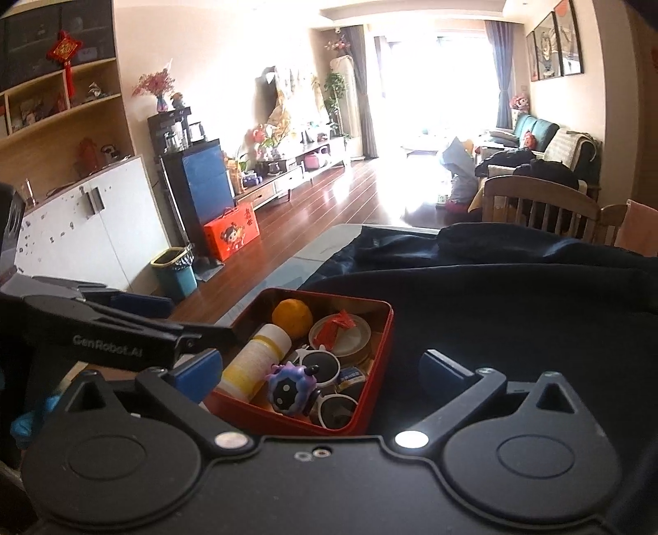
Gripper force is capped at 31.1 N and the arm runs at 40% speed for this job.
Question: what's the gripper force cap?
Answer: 31.1 N

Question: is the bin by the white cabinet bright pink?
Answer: No, it's blue

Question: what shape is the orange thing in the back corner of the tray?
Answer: Round, like a ball

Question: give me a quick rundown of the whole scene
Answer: A robot's two grippers are over a table in a bright living room, with a red container of mixed items and a dark cloth on it. Behind are a wooden floor, a white cabinet on the left, and a sofa and wooden chairs on the right. Strong light comes through the window at the back.

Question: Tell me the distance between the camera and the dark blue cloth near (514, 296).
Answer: about 0.40 m

